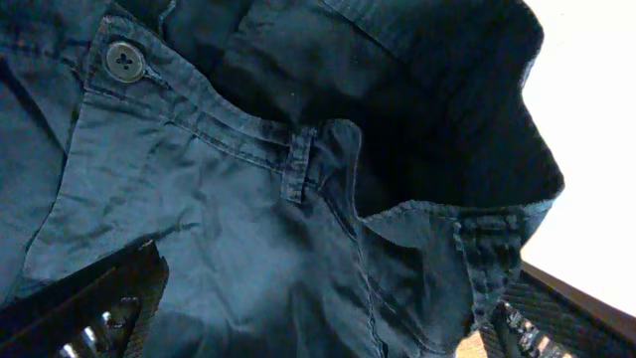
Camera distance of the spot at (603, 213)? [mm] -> 169
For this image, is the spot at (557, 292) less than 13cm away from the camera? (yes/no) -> Yes.
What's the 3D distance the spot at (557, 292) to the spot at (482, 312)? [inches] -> 1
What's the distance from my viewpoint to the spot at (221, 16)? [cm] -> 14
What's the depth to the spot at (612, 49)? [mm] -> 133
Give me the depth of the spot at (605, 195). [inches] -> 6
